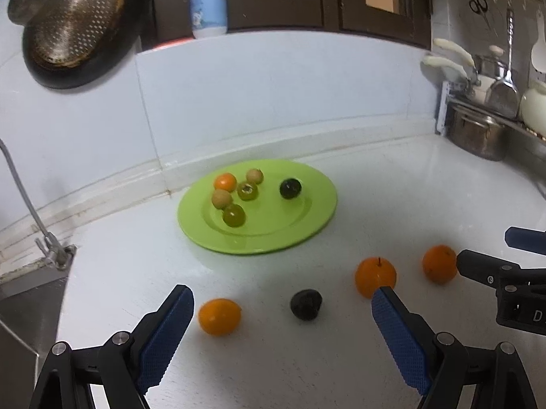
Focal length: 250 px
Operator: Where would you grab the larger orange located at (439, 264), its right or left side, to pull it out toward the nearest side edge of the image?
(a) left
(b) right
Robot: b
Operator: After turning this image 90 degrees to the left, is the larger orange located at (439, 264) in the bottom or top half?
(a) bottom
(b) top
Robot: b
